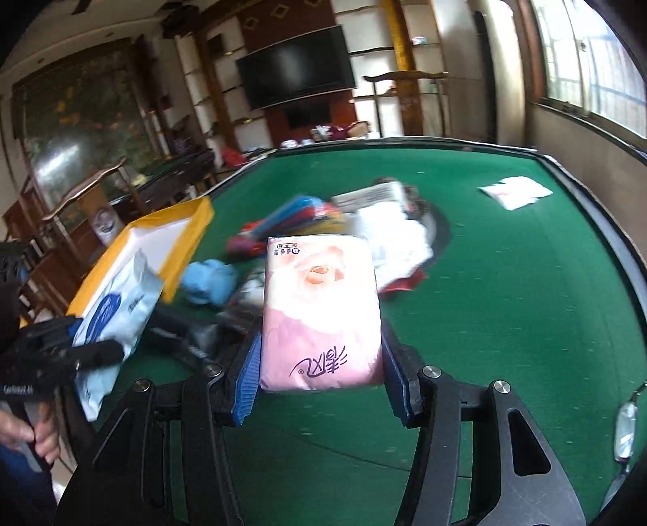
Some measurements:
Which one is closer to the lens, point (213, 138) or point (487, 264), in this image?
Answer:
Point (487, 264).
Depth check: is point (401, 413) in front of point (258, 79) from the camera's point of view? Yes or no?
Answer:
Yes.
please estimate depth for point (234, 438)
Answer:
About 0.146 meters.
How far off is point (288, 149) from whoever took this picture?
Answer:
About 0.743 meters.
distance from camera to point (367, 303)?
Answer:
About 0.106 meters.
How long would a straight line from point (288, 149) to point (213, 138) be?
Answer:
About 2.762 meters.
